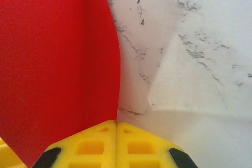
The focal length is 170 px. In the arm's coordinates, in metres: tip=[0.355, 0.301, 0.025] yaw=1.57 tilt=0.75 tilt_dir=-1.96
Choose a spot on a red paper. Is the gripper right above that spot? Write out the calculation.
Red paper: pixel (48, 66)
Where the gripper would land: (128, 122)
Error right in the picture ≈ -0.028 m
Error up in the picture ≈ 0.035 m
Picture right, in the arm's axes = (cos(yaw), sin(yaw)) = (cos(1.57), sin(1.57)) = (0.001, 1.000)
Picture up, in the arm's axes = (-sin(yaw), cos(yaw)) = (-1.000, 0.001)
Move = error right · picture right + error up · picture up = -0.028 · (0.001, 1.000) + 0.035 · (-1.000, 0.001) = (-0.035, -0.028) m
New position = tip + move = (0.355, 0.301) + (-0.035, -0.028) = (0.320, 0.273) m
Distance to move = √((-0.035)² + (-0.028)²) = 0.045 m
Lined up (within 0.02 m)? 0.045 ≥ 0.02, so no
